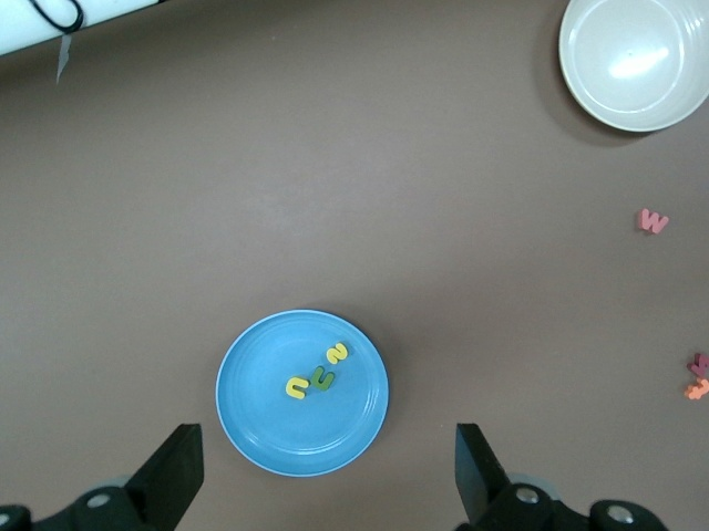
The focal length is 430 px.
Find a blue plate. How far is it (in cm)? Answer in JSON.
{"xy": [316, 434], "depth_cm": 51.4}
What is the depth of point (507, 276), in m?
0.52
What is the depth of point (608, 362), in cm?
53.7
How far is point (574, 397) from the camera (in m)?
0.54
